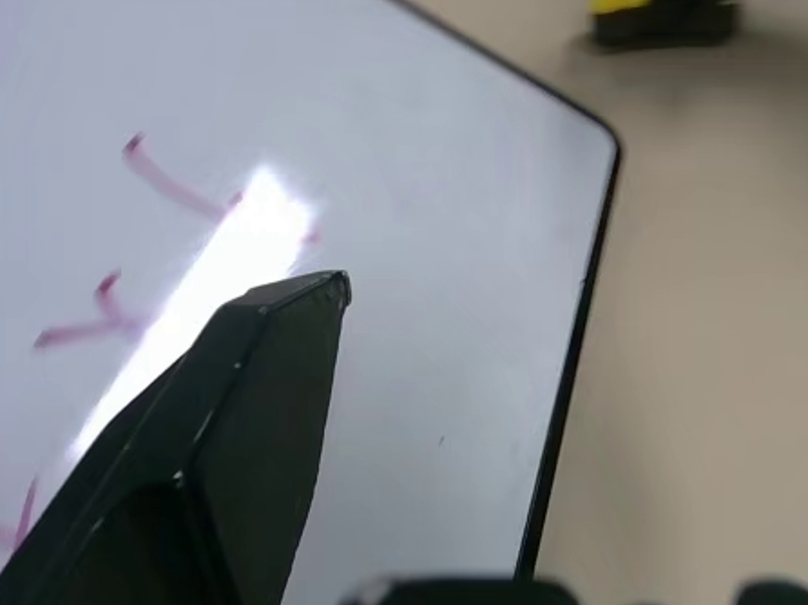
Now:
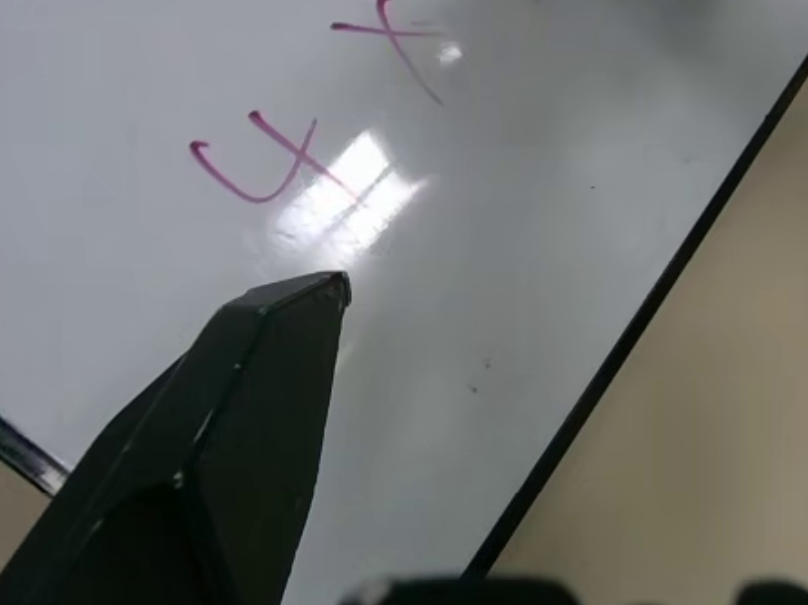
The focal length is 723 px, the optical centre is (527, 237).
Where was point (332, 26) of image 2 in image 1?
[40, 337]
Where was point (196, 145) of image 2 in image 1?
out of view
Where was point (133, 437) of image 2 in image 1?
on the gripper
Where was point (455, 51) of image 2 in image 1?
hidden
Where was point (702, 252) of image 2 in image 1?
[564, 461]
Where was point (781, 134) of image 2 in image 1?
[603, 294]
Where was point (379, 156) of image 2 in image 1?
hidden
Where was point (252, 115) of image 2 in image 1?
out of view
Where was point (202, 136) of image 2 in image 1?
out of view
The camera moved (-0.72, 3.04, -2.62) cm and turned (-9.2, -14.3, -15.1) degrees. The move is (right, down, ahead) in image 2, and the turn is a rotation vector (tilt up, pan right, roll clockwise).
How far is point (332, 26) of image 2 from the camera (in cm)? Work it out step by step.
Match in image 1: (40, 337)
Lens distortion: small
Without the rotation = (40, 337) rotated by (9.2, 14.3, 15.1) degrees = (272, 123)
Disparity in y = 123 - 26 = 97 px
Pixels from centre = 123 - 237 = -114 px
Depth = (focal length · move down - pixels from centre · move ahead) / disparity = (723 · 3.04 - (-114) · (-2.62)) / 97 = (2197.92 - 298.68) / 97 = 1899.24 / 97 = 19.6 cm
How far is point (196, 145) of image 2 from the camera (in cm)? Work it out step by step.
Match in image 1: out of view, so can't triangulate
Depth by eye ≈ 16.8 cm
